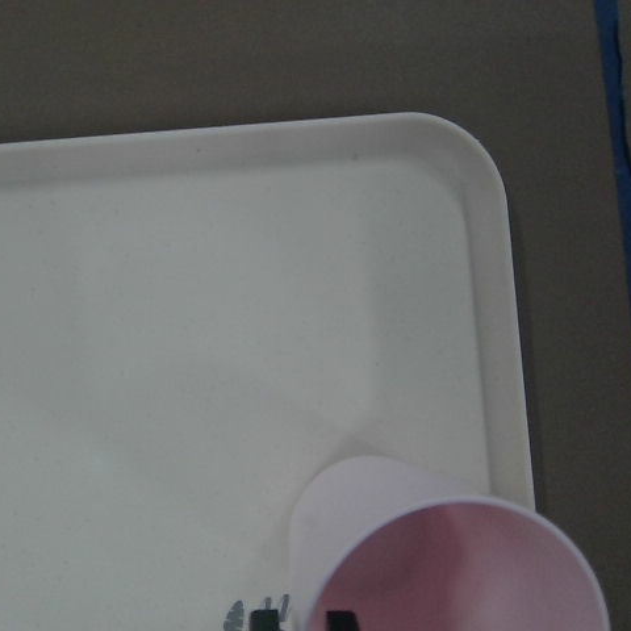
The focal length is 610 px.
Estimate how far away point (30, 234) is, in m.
0.215
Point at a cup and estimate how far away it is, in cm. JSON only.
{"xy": [396, 544], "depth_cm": 22.4}
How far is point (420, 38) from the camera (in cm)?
22.9
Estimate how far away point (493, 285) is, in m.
0.227
